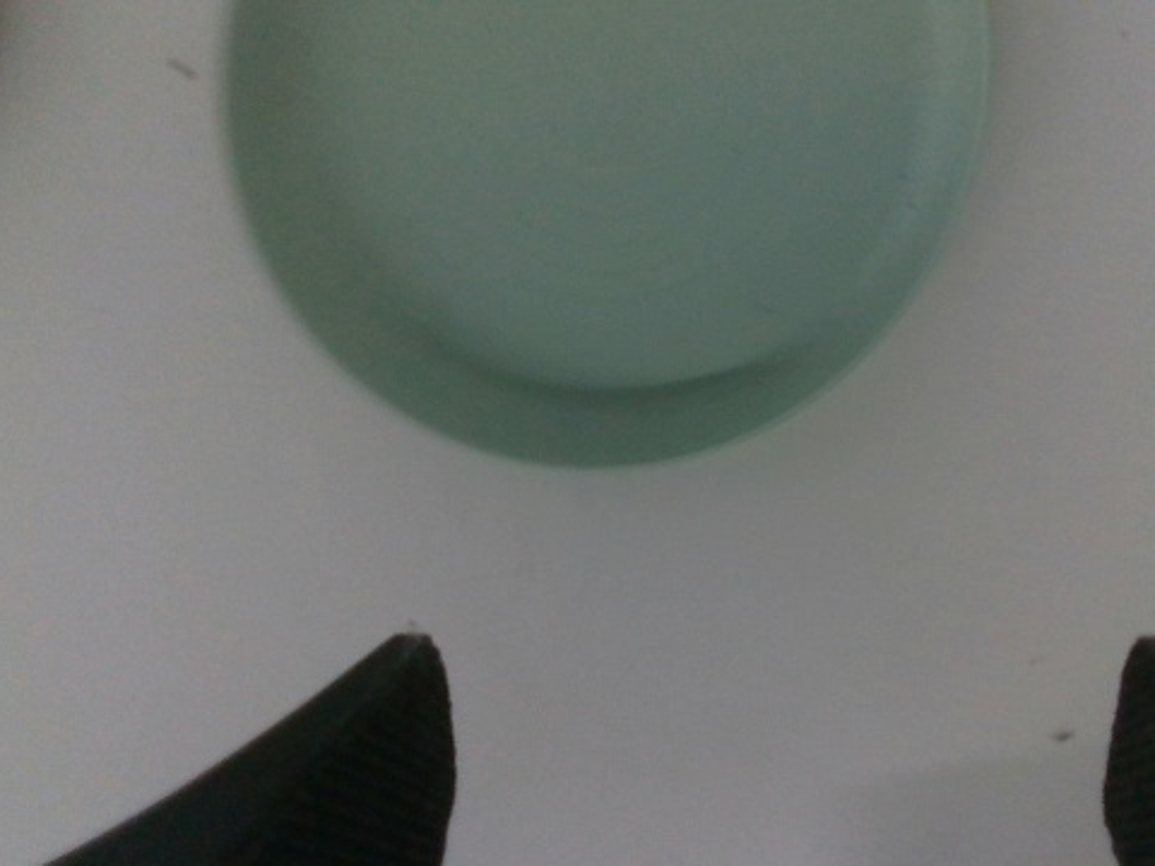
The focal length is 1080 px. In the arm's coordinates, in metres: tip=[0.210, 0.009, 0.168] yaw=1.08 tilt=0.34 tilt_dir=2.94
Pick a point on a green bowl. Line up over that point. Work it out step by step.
Green bowl: at (605, 200)
Spot straight below the gripper: (806, 548)
Gap right in the picture: about -0.052 m
Gap up in the picture: about 0.088 m
Picture right, in the arm's axes = (cos(yaw), sin(yaw)) = (cos(1.08), sin(1.08)) = (0.471, 0.882)
Picture up, in the arm's axes = (-sin(yaw), cos(yaw)) = (-0.882, 0.471)
Move = gap right * picture right + gap up * picture up = -0.052 * (0.471, 0.882) + 0.088 * (-0.882, 0.471) = (-0.102, -0.004) m
Goal = tip + move = (0.210, 0.009) + (-0.102, -0.004) = (0.108, 0.005) m
Distance to move = sqrt((-0.102)^2 + (-0.004)^2) = 0.102 m
Lined up to begin with (within 0.02 m)? 0.102 >= 0.02, so no
